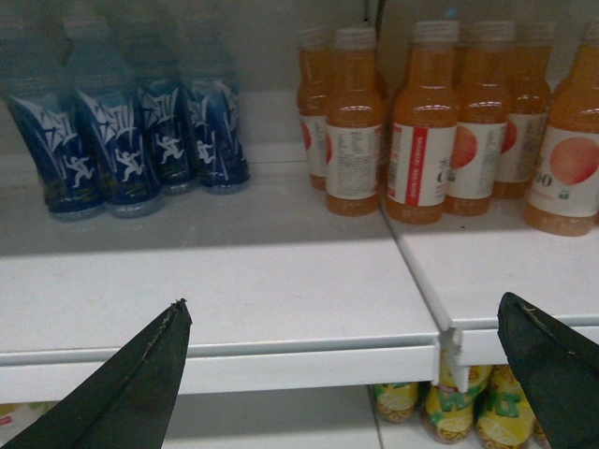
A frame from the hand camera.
### teleop check: sideways distance from claw to the white cap near (431, 30)? No need to be exact.
10 centimeters to the right

### If the gripper moves 70 centimeters in the direction it points, is it still short of the white cap near (431, 30), or not? Write 1 for yes and 0 for no.
0

### How much higher or lower than the tool line is the white cap near (431, 30), as seen by the wrist camera? No need to be exact.
6 centimeters up

